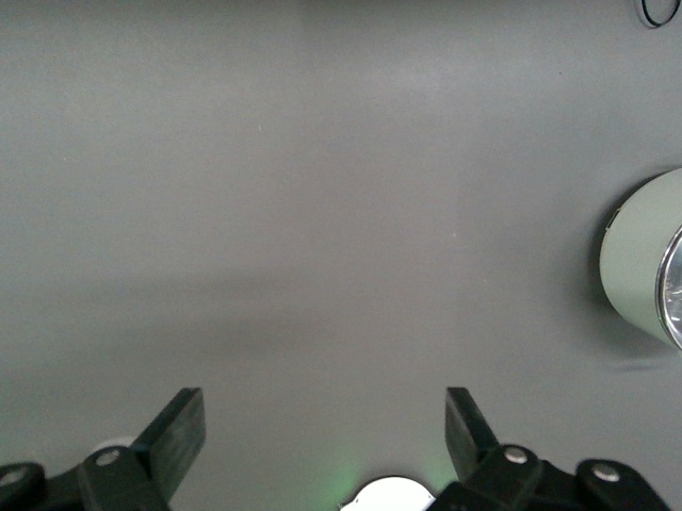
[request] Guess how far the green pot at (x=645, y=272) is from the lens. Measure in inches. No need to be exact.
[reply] Depth: 19 inches.
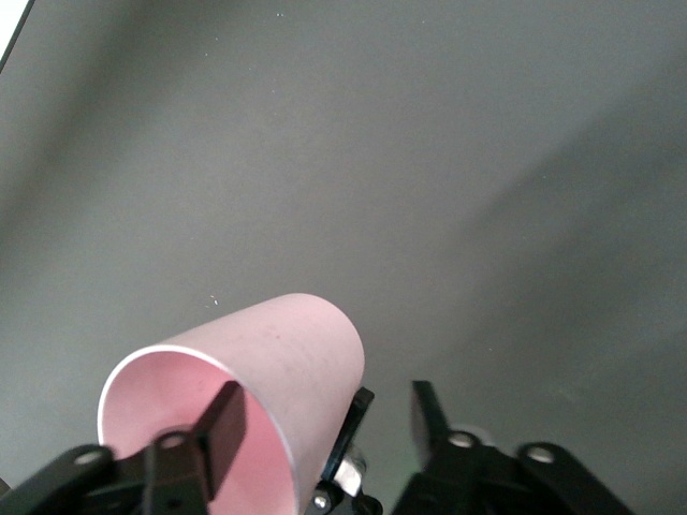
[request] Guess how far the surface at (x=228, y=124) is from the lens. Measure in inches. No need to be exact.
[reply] Depth: 21 inches.
